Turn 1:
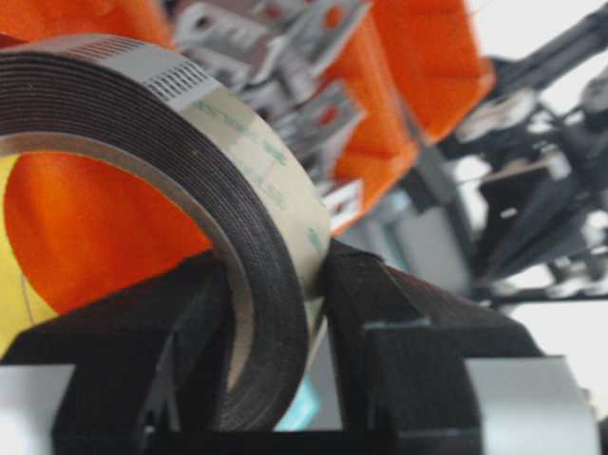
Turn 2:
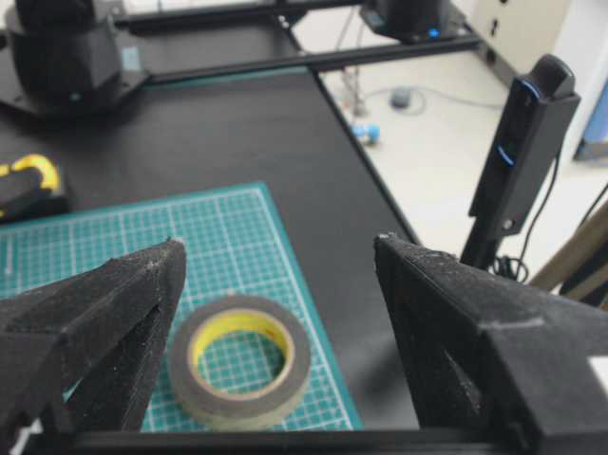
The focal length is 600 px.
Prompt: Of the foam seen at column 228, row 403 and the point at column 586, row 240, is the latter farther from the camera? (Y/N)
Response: Y

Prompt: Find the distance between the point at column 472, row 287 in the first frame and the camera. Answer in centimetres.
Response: I'd say 88.0 cm.

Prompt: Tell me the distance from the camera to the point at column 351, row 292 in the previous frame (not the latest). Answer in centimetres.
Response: Somewhere near 11.1 cm.

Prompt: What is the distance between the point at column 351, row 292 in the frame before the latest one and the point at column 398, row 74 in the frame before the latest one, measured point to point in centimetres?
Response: The distance is about 27.9 cm.

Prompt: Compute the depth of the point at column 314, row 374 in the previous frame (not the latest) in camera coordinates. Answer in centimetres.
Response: 63.4 cm or so.

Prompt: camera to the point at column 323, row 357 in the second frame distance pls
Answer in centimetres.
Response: Close to 52.5 cm.

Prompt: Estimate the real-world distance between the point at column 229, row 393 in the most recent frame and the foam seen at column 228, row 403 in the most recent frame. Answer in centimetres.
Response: Looks like 0.8 cm.

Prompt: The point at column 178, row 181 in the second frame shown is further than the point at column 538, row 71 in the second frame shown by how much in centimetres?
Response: About 27.5 cm further away.

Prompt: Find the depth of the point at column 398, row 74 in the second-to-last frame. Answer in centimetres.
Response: 36.5 cm.

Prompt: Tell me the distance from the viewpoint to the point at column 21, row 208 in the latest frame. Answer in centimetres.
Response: I'd estimate 40.0 cm.

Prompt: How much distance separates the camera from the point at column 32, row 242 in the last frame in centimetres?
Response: Estimated at 59.9 cm.

